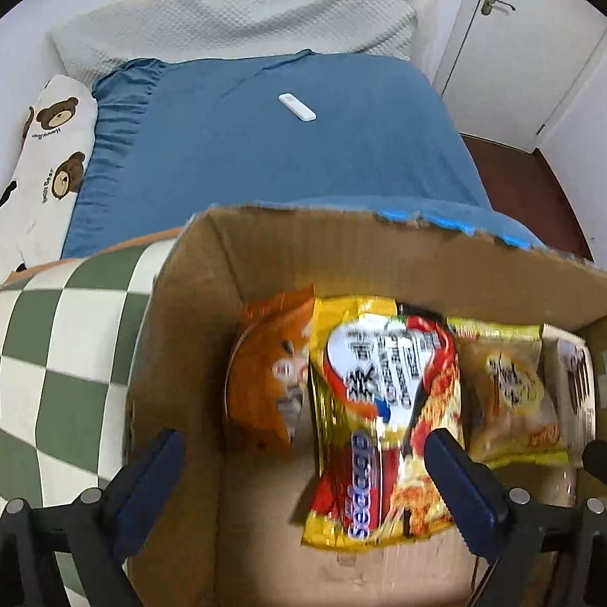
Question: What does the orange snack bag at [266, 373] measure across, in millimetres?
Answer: 39 millimetres wide.

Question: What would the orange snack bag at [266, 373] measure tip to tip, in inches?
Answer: That's around 3.3 inches.

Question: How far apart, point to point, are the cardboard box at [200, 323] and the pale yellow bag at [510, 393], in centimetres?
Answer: The distance is about 17.8 centimetres.

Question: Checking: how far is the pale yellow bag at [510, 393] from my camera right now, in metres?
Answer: About 0.155 metres from the camera.

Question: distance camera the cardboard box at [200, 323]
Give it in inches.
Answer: Approximately 5.6 inches.

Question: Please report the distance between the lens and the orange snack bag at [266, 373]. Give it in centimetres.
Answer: It's 15.0 centimetres away.

